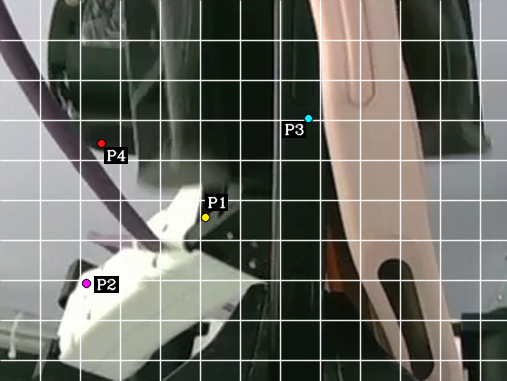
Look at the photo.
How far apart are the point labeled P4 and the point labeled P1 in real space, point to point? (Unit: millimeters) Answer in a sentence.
The actual distance between the point labeled P4 and the point labeled P1 is close to 68 millimetres.
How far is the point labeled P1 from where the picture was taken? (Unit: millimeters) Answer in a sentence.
The camera sees the point labeled P1 at a depth of 348 millimetres.
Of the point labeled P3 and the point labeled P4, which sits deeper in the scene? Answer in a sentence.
Between the point labeled P3 and the point labeled P4, the object deeper in the scene is the point labeled P4.
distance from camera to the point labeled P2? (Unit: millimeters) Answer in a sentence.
The estimated depth of the point labeled P2 from the camera is 463 millimetres.
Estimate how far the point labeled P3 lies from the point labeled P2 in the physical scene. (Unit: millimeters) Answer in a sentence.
Taking depth into account, the point labeled P2 and the point labeled P3 are 381 millimetres apart.
